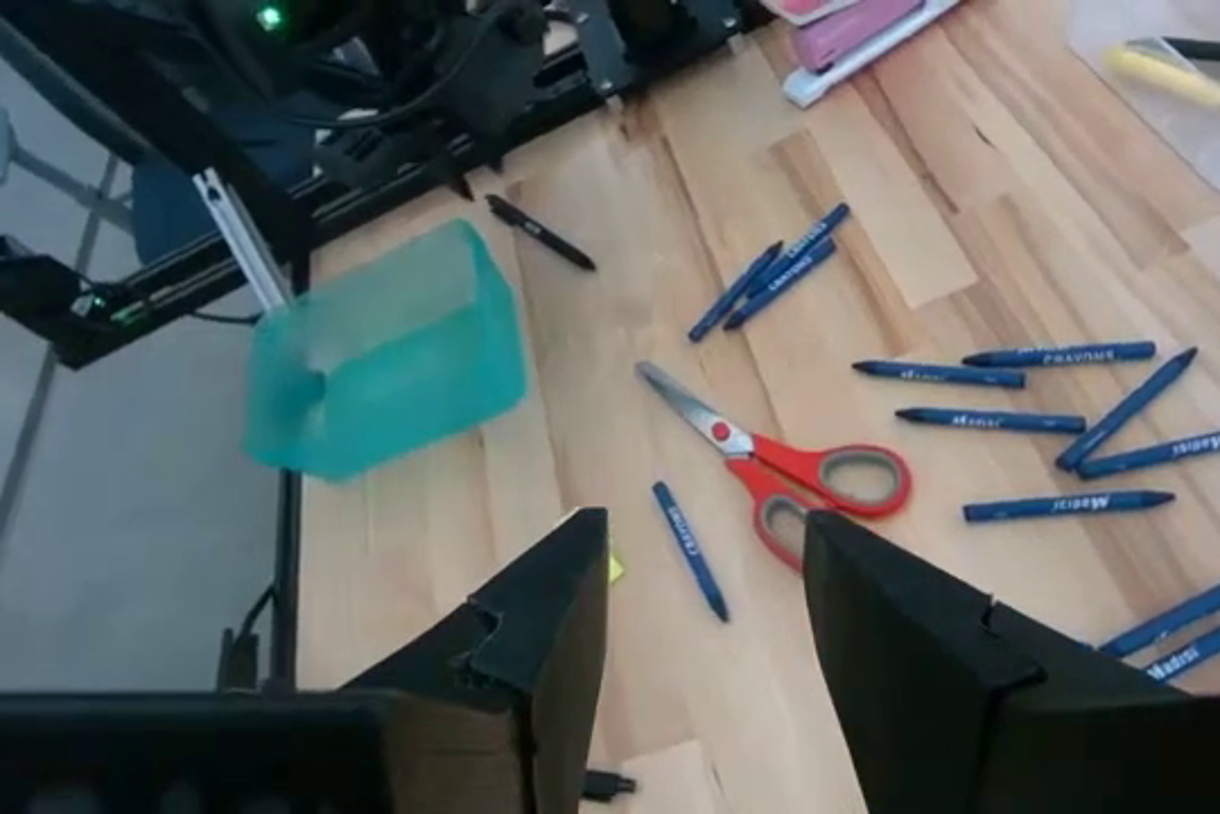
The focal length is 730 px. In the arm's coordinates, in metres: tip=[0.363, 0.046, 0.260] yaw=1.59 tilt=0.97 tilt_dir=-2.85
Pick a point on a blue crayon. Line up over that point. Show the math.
Blue crayon: pixel (1175, 365)
Spot straight below the gripper: (890, 755)
Error right in the image ≈ 0.162 m
Error up in the image ≈ 0.163 m
Image right, in the arm's axes = (cos(yaw), sin(yaw)) = (cos(1.59), sin(1.59)) = (-0.019, 1.000)
Image up, in the arm's axes = (-sin(yaw), cos(yaw)) = (-1.000, -0.019)
Move = error right × image right + error up × image up = 0.162 × (-0.019, 1.000) + 0.163 × (-1.000, -0.019) = (-0.166, 0.159) m
Target = tip + move = (0.363, 0.046) + (-0.166, 0.159) = (0.197, 0.205) m
Length of the move = √((-0.166)² + 0.159²) = 0.230 m
Lined up to begin with (within 0.02 m)? 0.230 ≥ 0.02, so no
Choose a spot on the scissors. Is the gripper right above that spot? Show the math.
Scissors: pixel (764, 462)
Spot straight below the gripper: (890, 755)
Error right in the image ≈ -0.041 m
Error up in the image ≈ 0.148 m
Image right, in the arm's axes = (cos(yaw), sin(yaw)) = (cos(1.59), sin(1.59)) = (-0.019, 1.000)
Image up, in the arm's axes = (-sin(yaw), cos(yaw)) = (-1.000, -0.019)
Move = error right × image right + error up × image up = -0.041 × (-0.019, 1.000) + 0.148 × (-1.000, -0.019) = (-0.147, -0.044) m
Target = tip + move = (0.363, 0.046) + (-0.147, -0.044) = (0.216, 0.002) m
Length of the move = √((-0.147)² + (-0.044)²) = 0.153 m
Lined up (within 0.02 m)? 0.153 ≥ 0.02, so no
